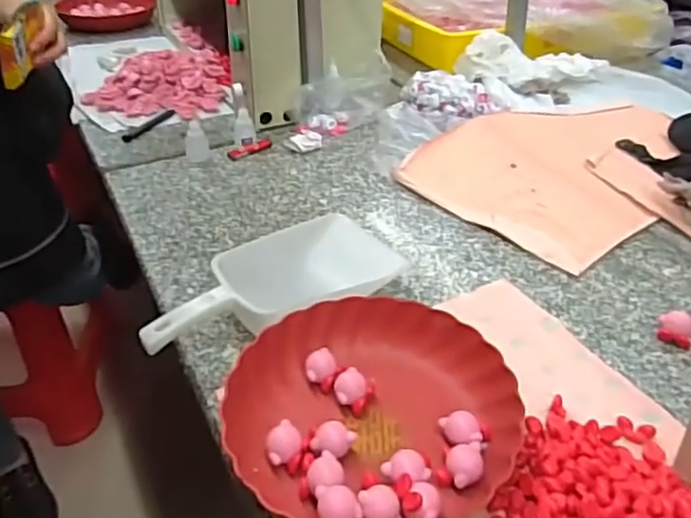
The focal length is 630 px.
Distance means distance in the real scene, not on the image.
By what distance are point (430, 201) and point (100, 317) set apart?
0.972 m

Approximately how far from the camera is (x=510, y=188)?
88.1cm

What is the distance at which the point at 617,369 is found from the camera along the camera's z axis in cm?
63.0

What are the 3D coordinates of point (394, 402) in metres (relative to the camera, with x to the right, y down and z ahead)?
(0.046, 0.129, 0.595)

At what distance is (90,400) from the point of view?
1.459 meters

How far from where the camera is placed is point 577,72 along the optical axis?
1210mm

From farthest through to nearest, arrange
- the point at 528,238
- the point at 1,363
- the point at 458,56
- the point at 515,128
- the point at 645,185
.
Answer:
the point at 1,363, the point at 458,56, the point at 515,128, the point at 645,185, the point at 528,238

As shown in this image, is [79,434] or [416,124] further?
[79,434]

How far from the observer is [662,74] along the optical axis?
1.319 meters

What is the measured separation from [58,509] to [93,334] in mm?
362

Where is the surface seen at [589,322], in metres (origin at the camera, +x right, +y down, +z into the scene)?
(0.265, 0.066, 0.684)

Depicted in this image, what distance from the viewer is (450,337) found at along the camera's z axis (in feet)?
2.005

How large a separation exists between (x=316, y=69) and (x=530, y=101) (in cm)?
40.1

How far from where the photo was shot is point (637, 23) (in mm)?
1339

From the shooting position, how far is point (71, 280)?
124.2 centimetres

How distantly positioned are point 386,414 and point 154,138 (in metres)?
0.671

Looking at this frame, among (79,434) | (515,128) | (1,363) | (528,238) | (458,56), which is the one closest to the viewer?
(528,238)

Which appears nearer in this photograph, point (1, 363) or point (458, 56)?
point (458, 56)

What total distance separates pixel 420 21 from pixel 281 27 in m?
0.435

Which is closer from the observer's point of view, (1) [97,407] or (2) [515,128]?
(2) [515,128]

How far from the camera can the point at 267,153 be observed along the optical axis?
3.303ft

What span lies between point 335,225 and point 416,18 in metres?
0.748

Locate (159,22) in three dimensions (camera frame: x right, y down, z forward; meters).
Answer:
(-0.457, -0.588, 1.516)
